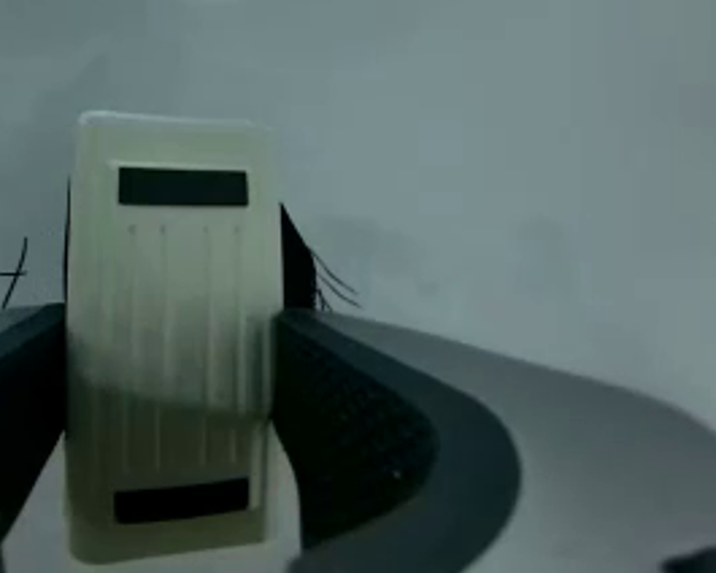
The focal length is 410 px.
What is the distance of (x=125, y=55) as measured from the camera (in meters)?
0.144

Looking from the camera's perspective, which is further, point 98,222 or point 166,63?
point 166,63

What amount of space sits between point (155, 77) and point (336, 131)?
0.285 ft

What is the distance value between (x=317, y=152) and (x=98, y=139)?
0.111m

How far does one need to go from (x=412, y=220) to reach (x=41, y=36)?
0.201 metres

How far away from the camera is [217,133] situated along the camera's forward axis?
9.2 cm

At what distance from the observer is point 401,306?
0.657 ft

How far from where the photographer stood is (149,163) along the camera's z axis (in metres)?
0.084

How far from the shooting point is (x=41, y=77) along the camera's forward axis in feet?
0.443

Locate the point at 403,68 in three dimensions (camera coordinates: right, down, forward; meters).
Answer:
(0.027, -0.093, 0.177)

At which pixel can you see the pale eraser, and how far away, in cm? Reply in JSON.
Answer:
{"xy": [168, 339], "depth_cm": 9.7}

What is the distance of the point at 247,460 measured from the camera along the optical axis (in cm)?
11.3

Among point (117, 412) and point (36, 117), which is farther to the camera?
point (36, 117)

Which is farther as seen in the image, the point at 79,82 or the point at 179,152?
the point at 79,82

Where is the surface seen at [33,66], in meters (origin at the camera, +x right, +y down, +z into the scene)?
(-0.150, -0.098, 0.132)

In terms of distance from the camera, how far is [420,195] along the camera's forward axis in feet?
0.627

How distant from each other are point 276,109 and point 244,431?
0.127 m

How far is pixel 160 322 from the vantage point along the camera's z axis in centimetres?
9.5
